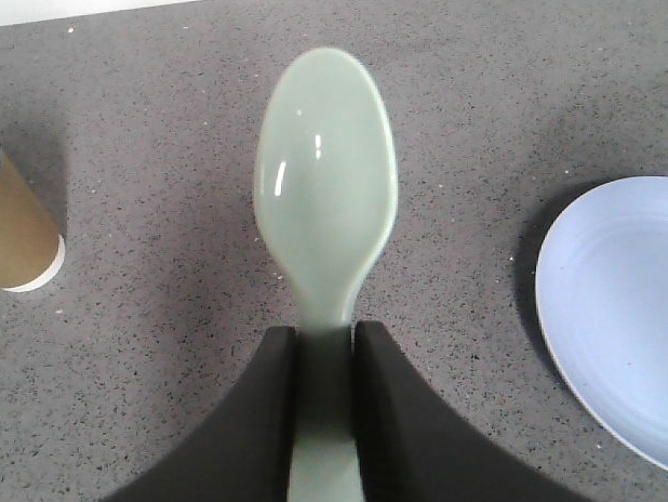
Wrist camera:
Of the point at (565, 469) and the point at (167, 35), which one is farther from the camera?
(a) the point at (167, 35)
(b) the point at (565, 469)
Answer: (a) the point at (167, 35)
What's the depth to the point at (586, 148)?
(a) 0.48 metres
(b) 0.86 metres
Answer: (a) 0.48 metres
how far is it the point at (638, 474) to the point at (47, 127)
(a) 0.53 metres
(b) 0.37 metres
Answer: (a) 0.53 metres
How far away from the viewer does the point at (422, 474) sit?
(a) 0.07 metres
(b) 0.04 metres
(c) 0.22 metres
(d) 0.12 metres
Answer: (a) 0.07 metres
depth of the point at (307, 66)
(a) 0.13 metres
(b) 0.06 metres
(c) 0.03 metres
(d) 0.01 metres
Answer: (a) 0.13 metres
